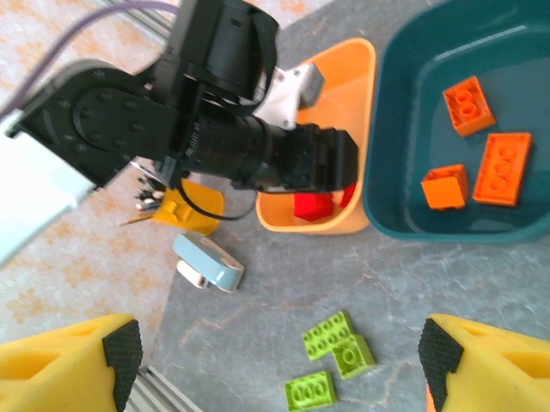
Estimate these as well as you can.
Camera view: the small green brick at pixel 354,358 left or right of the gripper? right
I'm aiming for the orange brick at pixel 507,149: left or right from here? right
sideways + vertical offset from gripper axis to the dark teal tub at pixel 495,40 223 millimeters to the right, 73 millimeters up
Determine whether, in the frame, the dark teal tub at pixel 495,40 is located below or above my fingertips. above
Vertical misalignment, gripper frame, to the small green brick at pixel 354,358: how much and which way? 211 millimeters down
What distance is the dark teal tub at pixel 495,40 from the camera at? 343 millimeters
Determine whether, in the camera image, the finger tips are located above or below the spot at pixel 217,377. above
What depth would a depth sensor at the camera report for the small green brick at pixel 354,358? 331 millimeters
